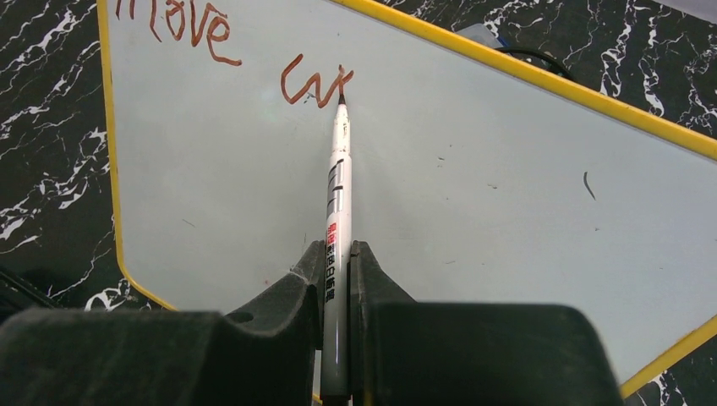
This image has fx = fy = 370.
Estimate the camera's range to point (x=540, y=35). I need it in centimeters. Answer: 47.6
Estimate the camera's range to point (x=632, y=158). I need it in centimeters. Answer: 14.3
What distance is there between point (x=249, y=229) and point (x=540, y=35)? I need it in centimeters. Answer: 45.8
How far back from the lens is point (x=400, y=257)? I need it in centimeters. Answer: 20.7
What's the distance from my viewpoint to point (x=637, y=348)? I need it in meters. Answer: 0.176
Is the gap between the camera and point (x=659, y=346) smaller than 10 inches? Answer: yes
